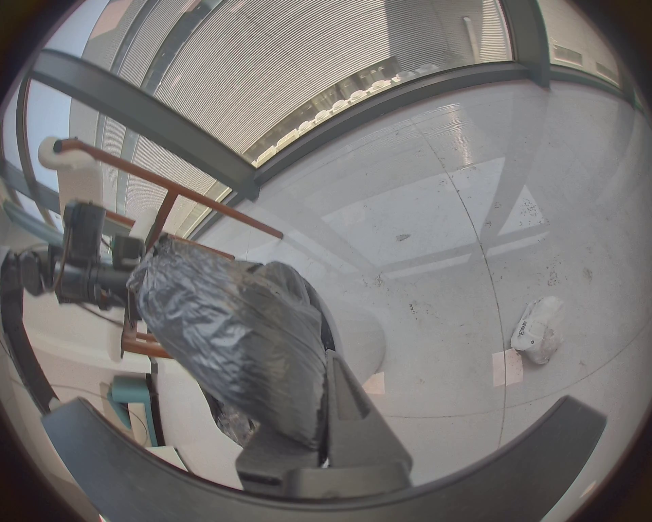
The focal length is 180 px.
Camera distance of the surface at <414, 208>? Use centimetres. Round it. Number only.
41
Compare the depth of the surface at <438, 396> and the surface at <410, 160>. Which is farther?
surface at <410, 160>
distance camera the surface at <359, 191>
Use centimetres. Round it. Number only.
51
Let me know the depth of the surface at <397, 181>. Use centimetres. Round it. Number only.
45
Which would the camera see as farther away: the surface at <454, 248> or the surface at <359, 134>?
surface at <359, 134>
